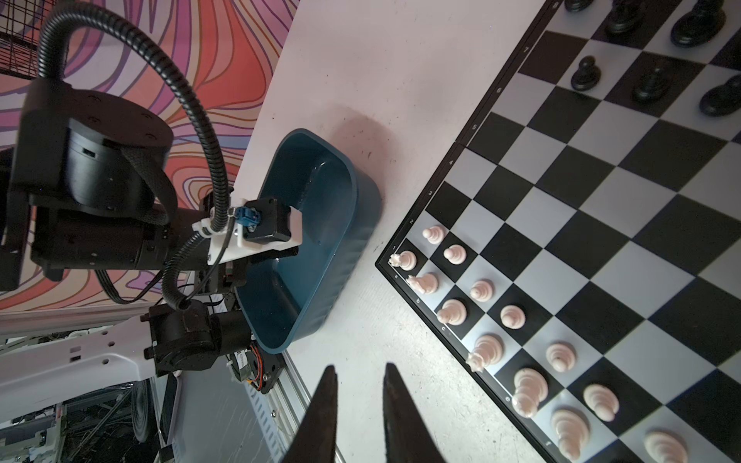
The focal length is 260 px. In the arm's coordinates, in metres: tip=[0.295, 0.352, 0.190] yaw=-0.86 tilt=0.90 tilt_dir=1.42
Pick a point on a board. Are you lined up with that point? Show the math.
Board: pixel (582, 190)
Where the gripper would land if it went straight down: (476, 321)
Gap right in the picture ~ 0.078 m
Gap up in the picture ~ 0.089 m
Picture right, in the arm's axes = (cos(yaw), sin(yaw)) = (cos(-0.86), sin(-0.86)) = (0.652, -0.758)
Picture up, in the arm's axes = (-sin(yaw), cos(yaw)) = (0.758, 0.652)
Move = gap right * picture right + gap up * picture up = 0.078 * (0.652, -0.758) + 0.089 * (0.758, 0.652) = (0.118, -0.001) m
Target = tip + move = (0.295, 0.352) + (0.118, -0.001) = (0.413, 0.351) m
Distance to move = sqrt(0.118**2 + (-0.001)**2) = 0.118 m
Lined up (within 0.02 m)? 0.118 >= 0.02, so no
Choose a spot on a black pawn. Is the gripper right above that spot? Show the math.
Black pawn: pixel (587, 74)
Where the gripper would land if it went straight down: (476, 321)
Gap right in the picture ~ 0.089 m
Gap up in the picture ~ 0.161 m
Picture right, in the arm's axes = (cos(yaw), sin(yaw)) = (cos(-0.86), sin(-0.86)) = (0.652, -0.758)
Picture up, in the arm's axes = (-sin(yaw), cos(yaw)) = (0.758, 0.652)
Move = gap right * picture right + gap up * picture up = 0.089 * (0.652, -0.758) + 0.161 * (0.758, 0.652) = (0.180, 0.038) m
Target = tip + move = (0.295, 0.352) + (0.180, 0.038) = (0.475, 0.390) m
Distance to move = sqrt(0.180**2 + 0.038**2) = 0.184 m
Lined up (within 0.02 m)? 0.184 >= 0.02, so no
